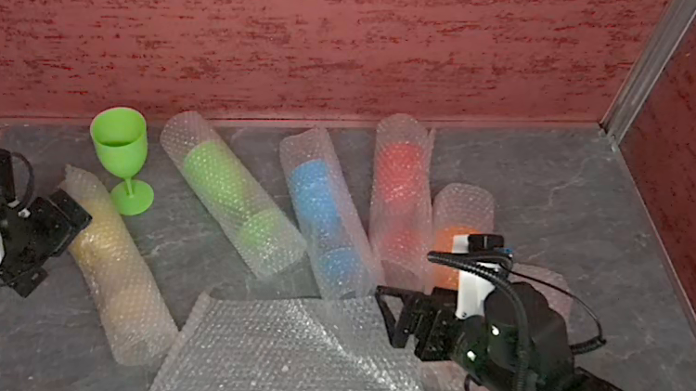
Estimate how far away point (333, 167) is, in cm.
107.0
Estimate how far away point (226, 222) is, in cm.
102.4
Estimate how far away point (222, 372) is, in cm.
92.6
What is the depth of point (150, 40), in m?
1.11
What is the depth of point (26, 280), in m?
0.86
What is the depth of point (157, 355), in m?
0.94
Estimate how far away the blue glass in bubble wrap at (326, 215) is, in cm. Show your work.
Physical size ≈ 10.4 cm
Edge pixels: (294, 227), (358, 203)
Apparent size = √((358 - 294)² + (227 - 203)²) = 68 px
Focal length ≈ 670 px
Depth = focal length · physical size / apparent size = 670 · 10.4 / 68 = 102.5 cm
